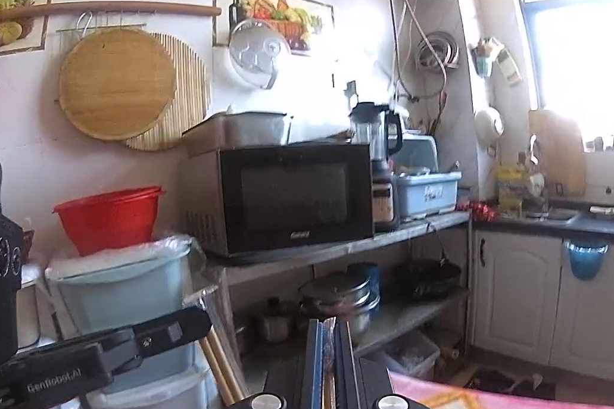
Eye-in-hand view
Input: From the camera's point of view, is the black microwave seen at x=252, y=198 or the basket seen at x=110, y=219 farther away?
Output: The black microwave is the farther one.
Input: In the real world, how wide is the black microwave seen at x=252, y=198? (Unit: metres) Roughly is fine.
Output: Around 0.25 metres across.
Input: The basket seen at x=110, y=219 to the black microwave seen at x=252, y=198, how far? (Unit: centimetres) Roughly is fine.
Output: The distance is about 34 centimetres.
